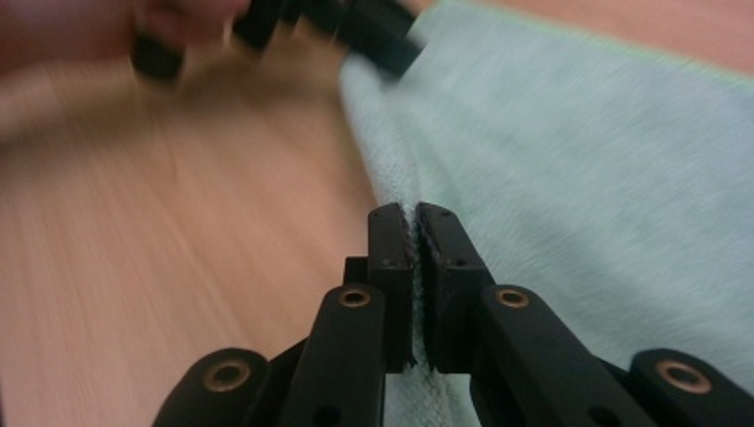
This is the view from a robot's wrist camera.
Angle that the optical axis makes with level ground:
56 degrees
